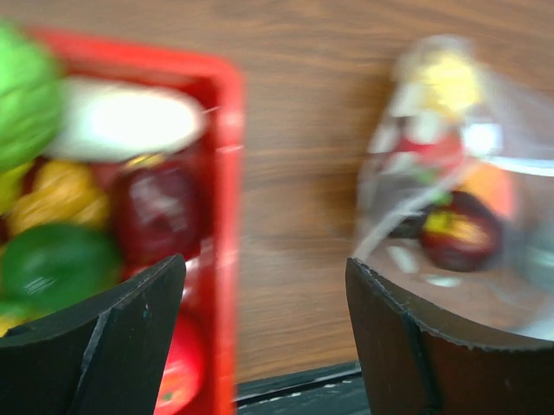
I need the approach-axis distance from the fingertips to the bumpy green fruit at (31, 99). 6.6 cm
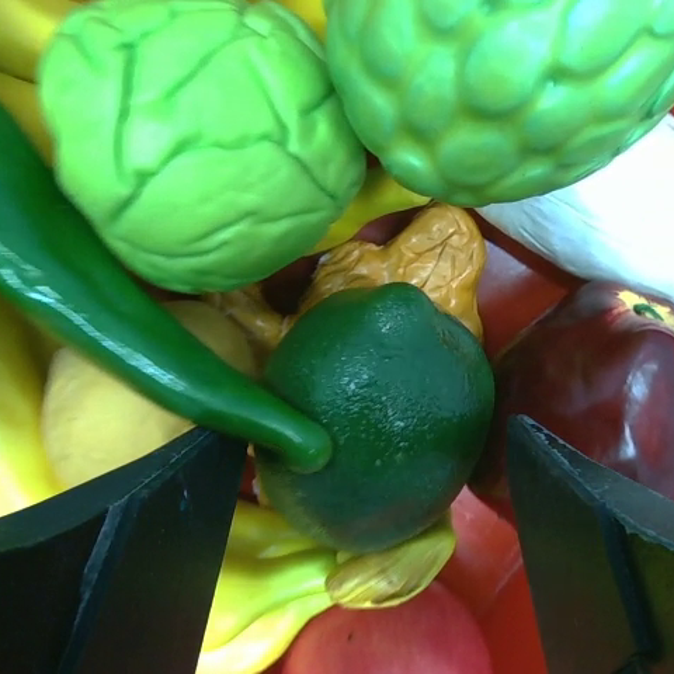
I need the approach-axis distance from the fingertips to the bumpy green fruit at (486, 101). 0.9 cm
